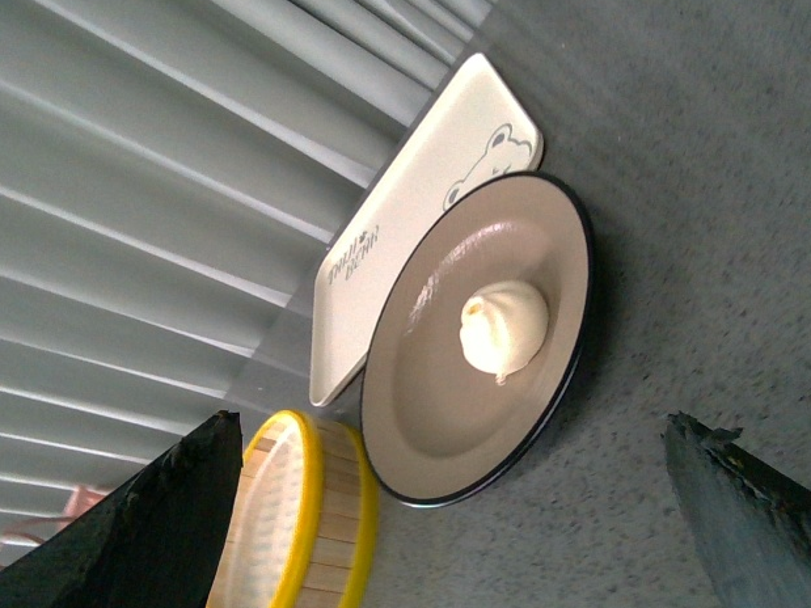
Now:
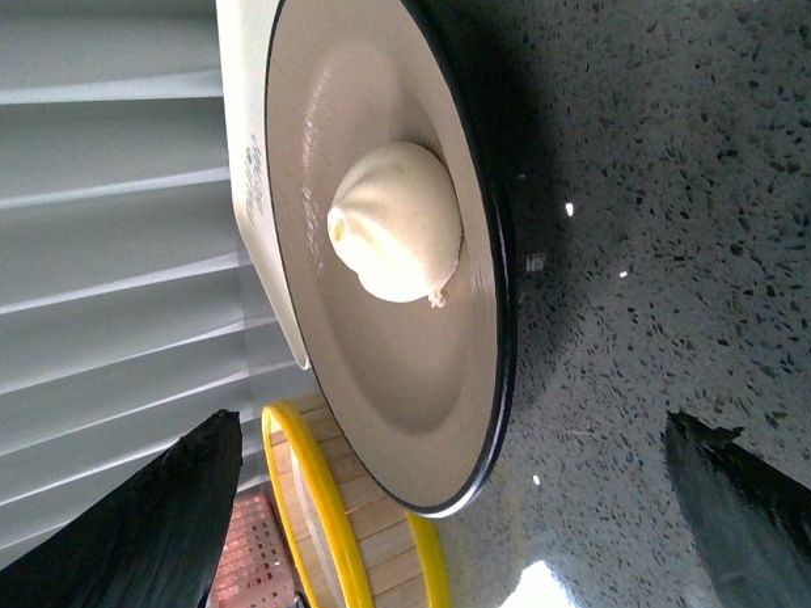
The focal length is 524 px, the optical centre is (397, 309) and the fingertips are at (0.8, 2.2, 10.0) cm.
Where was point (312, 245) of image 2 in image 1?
[411, 315]
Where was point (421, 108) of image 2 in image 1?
[552, 274]
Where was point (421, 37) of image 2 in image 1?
[582, 241]
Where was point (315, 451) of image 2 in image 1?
[319, 456]
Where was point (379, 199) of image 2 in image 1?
[510, 305]
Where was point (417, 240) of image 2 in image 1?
[518, 337]
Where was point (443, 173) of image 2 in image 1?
[546, 312]
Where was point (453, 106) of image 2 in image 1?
[586, 279]
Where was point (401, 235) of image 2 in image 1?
[513, 329]
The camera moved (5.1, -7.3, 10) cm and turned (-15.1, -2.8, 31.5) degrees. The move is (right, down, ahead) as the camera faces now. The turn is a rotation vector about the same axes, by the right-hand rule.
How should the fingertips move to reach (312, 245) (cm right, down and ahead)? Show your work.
Same point in image 1: (411, 315)
Lens distortion: small
Without the rotation = (411, 315) rotated by (15.1, 2.8, -31.5) degrees = (399, 165)
Disparity in x = 399 − 312 = 87 px
Pixels from centre = 399 − 397 = 2 px
Depth = (focal length × move right − pixels from centre × move ahead) ÷ disparity = (524 × 5.1 − 2 × 10) ÷ 87 = (2672.4 − 20) ÷ 87 = 2652.4 ÷ 87 = 30.5 cm
Right of the camera = (x − centre x) × depth ÷ focal length = (312 − 397) × 30.5 ÷ 524 = -4.9 cm
Down from the camera = (y − centre y) × depth ÷ focal length = (245 − 309) × 30.5 ÷ 524 = -3.7 cm
From the fingertips = (right, down, depth) − fingertips = (-4.9, -3.7, 30.5) − (0.8, 2.2, 10.0) = (-5.7, -5.9, 20.5) cm
Would the fingertips close on that exact spot? no
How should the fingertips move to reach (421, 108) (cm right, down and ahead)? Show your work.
Same point in image 1: (552, 274)
Lens distortion: small
Without the rotation = (552, 274) rotated by (15.1, 2.8, -31.5) degrees = (507, 42)
Disparity in x = 507 − 421 = 86 px
Pixels from centre = 507 − 397 = 110 px
Depth = (focal length × move right − pixels from centre × move ahead) ÷ disparity = (524 × 5.1 − 110 × 10) ÷ 86 = (2672.4 − 1100) ÷ 86 = 1572.4 ÷ 86 = 18.3 cm
Right of the camera = (x − centre x) × depth ÷ focal length = (421 − 397) × 18.3 ÷ 524 = 0.8 cm
Down from the camera = (y − centre y) × depth ÷ focal length = (108 − 309) × 18.3 ÷ 524 = -7.0 cm
From the fingertips = (right, down, depth) − fingertips = (0.8, -7.0, 18.3) − (0.8, 2.2, 10.0) = (0.0, -9.2, 8.3) cm
Would the fingertips close on that exact spot? no
